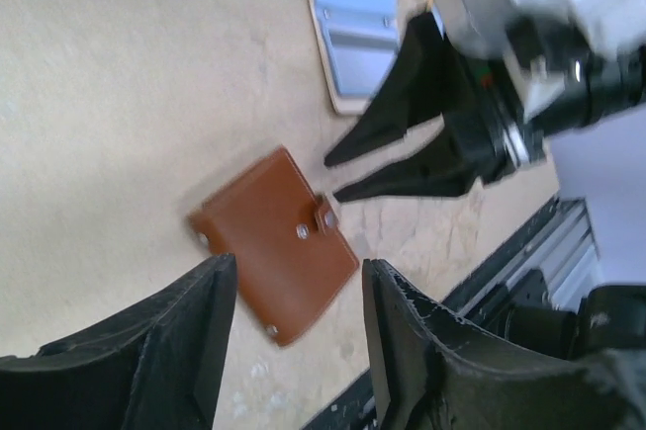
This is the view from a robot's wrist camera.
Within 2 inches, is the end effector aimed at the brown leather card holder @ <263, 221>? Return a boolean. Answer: False
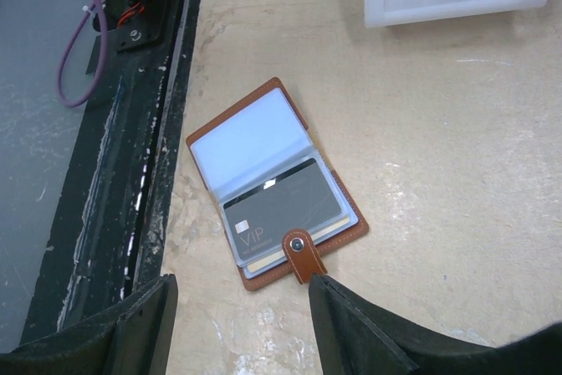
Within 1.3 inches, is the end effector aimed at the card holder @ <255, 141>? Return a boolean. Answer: False
